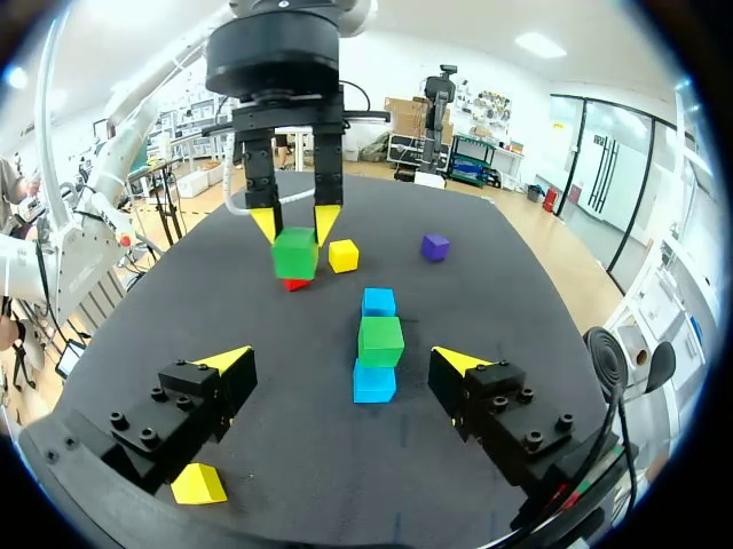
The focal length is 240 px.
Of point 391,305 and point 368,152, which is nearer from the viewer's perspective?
point 391,305

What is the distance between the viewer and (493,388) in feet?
0.198

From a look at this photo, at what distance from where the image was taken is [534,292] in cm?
30.5

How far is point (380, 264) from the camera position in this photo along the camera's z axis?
338mm

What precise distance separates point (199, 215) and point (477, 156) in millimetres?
4282

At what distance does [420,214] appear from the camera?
1.580 feet

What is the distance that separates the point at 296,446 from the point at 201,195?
3.114m

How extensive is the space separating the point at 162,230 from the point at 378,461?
2565mm

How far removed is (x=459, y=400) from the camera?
7.2 cm

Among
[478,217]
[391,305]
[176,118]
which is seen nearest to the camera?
[391,305]

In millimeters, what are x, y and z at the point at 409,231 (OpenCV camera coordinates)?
(105, -61, 420)

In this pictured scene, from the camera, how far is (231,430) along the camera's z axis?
145 mm

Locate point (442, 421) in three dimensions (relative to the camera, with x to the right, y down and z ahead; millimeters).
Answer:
(79, 133, 165)

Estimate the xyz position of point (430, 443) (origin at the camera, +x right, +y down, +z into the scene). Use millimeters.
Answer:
(65, 144, 150)

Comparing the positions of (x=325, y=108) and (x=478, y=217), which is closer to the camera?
(x=325, y=108)

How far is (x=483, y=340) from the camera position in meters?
0.236

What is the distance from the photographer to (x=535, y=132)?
10.070 feet

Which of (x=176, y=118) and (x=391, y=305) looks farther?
(x=176, y=118)

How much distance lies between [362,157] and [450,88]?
2259 mm

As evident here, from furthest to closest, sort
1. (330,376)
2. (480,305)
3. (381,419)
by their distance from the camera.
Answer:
(480,305) → (330,376) → (381,419)

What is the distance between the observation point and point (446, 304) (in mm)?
280

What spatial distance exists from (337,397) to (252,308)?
138 millimetres

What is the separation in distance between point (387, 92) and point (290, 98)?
14.173 ft
